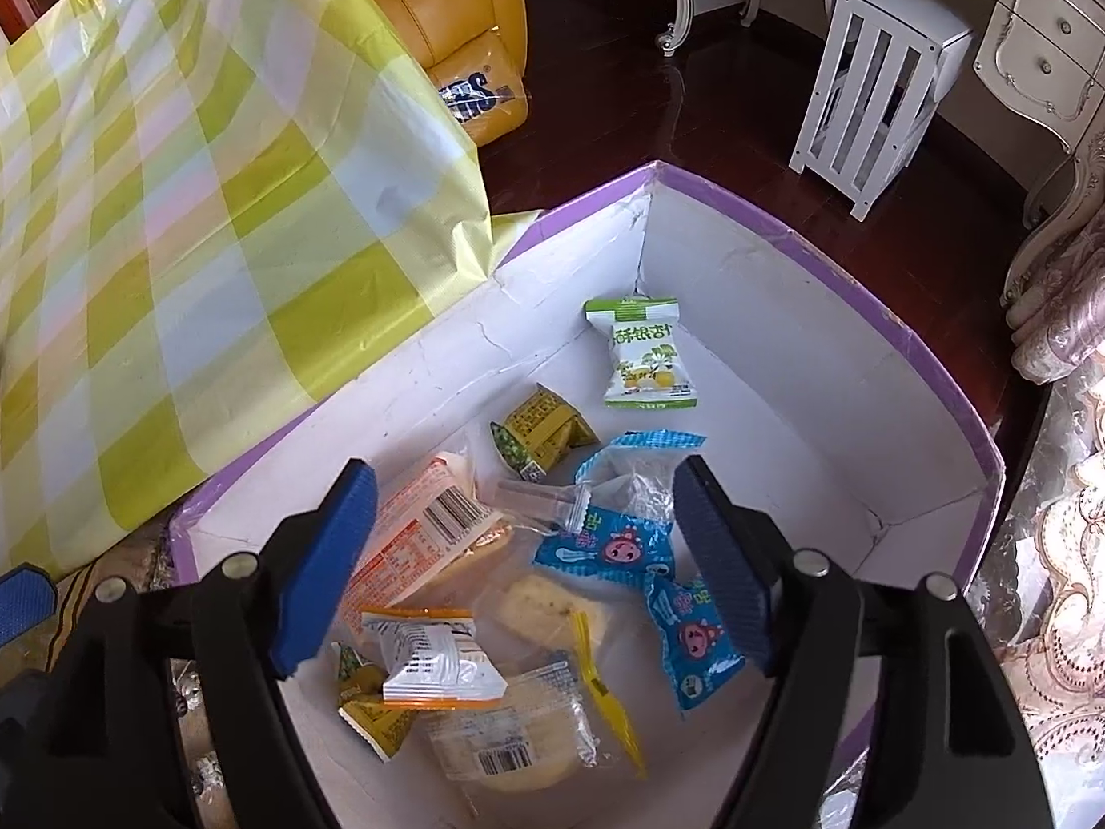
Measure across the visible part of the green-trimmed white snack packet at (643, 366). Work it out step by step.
Actual size: about 6.9 cm
Endpoints: (629, 297), (652, 407)
Apparent size = sqrt((652 - 629)^2 + (407 - 297)^2) = 112 px
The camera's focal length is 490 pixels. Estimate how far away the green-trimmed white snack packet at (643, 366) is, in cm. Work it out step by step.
Depth = focal length * actual size / apparent size = 490 * 6.9 / 112 = 30.2 cm
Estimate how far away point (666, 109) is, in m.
1.153
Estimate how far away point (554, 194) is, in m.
1.029
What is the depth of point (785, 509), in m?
0.251
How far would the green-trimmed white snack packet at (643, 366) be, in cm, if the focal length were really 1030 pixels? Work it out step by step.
Depth = focal length * actual size / apparent size = 1030 * 6.9 / 112 = 63.5 cm
